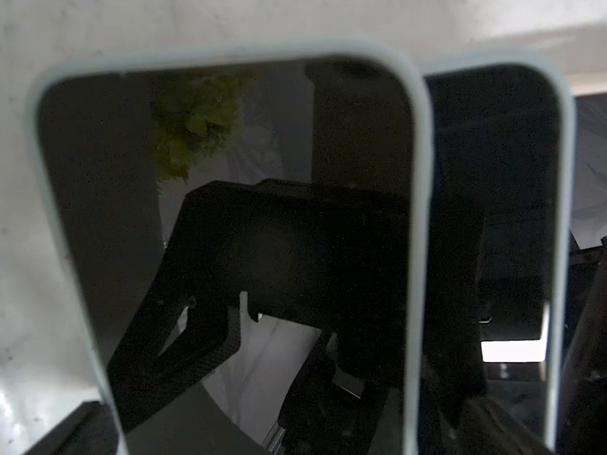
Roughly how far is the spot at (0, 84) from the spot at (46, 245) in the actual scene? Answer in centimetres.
3.3 centimetres.

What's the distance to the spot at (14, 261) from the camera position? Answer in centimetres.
8.7 centimetres.

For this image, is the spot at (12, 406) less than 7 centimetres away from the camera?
No.

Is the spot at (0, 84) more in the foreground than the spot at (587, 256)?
Yes.

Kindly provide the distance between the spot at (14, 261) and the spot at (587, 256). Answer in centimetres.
13.9 centimetres.

